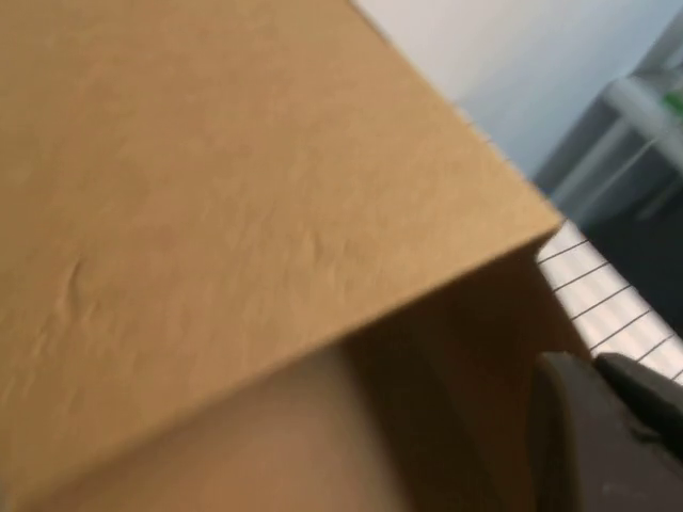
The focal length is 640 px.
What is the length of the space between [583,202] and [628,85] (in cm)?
38.8

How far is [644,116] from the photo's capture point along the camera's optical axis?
4.210 ft

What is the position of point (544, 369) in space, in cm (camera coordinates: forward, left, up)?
(11.1, -3.6, -1.8)

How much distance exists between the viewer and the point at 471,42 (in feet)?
2.89

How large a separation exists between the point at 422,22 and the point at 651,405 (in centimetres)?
76.4

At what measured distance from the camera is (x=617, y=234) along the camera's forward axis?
5.572ft

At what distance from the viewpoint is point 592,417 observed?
9.1 centimetres

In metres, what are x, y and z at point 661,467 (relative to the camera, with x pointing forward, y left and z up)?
(0.079, -0.040, -0.025)

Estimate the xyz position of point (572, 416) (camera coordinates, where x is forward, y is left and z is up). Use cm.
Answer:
(9.2, -3.4, -2.2)

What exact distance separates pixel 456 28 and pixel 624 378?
0.81 m

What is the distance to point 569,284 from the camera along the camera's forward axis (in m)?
0.77

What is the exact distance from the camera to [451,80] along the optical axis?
36.51 inches

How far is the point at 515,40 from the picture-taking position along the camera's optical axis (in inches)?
37.42

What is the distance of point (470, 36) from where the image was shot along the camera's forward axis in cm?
87.3

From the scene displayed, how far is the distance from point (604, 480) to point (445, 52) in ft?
2.81

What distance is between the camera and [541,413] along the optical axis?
110 mm
